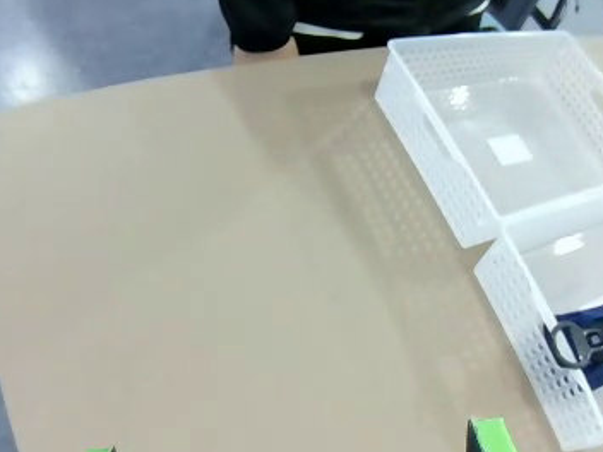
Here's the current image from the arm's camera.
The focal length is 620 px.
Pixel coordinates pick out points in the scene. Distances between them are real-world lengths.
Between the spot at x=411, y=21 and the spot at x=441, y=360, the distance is 0.467 m.
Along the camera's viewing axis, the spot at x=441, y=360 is 0.521 m out.
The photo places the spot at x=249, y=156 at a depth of 0.573 m.
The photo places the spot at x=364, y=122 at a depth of 0.635 m.
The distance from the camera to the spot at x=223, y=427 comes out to 0.442 m.
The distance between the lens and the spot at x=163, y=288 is 0.486 m.
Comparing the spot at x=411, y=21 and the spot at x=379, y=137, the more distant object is the spot at x=411, y=21.
